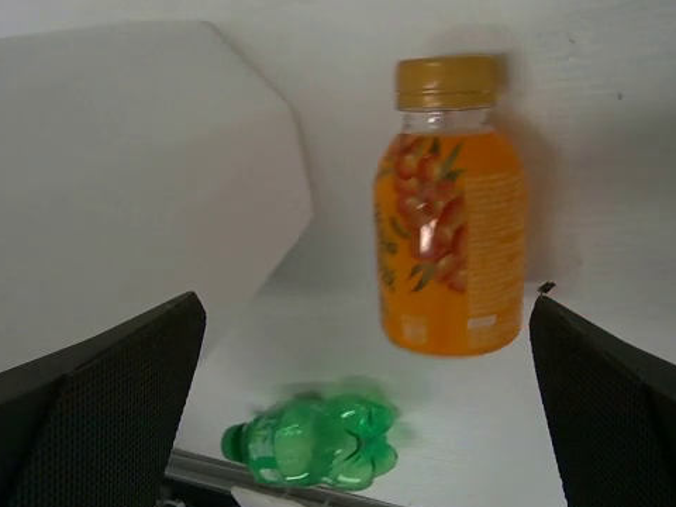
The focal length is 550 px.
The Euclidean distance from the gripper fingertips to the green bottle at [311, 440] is 25.0 cm.
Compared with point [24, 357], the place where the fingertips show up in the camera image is higher.
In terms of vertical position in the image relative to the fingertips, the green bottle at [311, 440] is further down.
